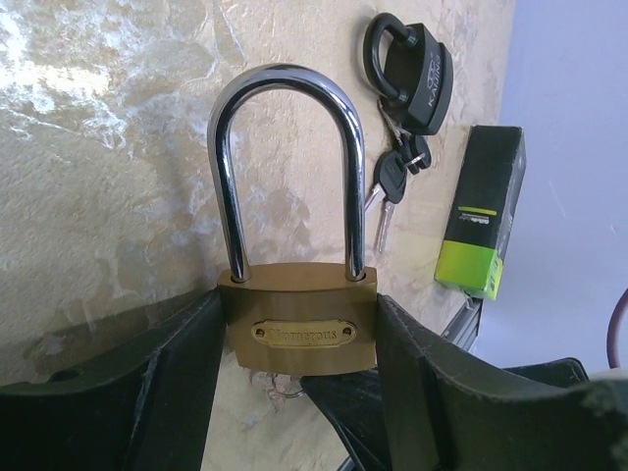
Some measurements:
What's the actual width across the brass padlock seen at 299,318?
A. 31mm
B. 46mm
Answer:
B
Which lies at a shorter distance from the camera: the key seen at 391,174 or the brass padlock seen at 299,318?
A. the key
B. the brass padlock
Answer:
B
